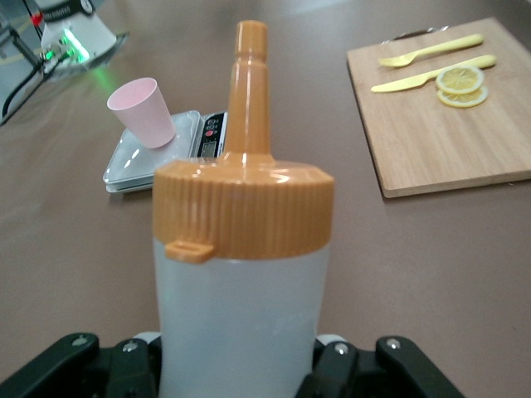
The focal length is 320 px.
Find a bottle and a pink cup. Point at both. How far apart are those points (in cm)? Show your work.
Bottle: at (242, 217), depth ≈ 7.6 cm
Pink cup: at (137, 103), depth ≈ 42.9 cm
Difference across the image ≈ 21.6 cm
Depth difference = 42.9 - 7.6 = 35.3 cm
Straight-line distance = √(difference across the image² + depth difference²) = √(21.6² + 35.3²) = 41.4 cm
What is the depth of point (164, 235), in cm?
8.3
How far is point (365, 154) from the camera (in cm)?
43.4
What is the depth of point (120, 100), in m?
0.464
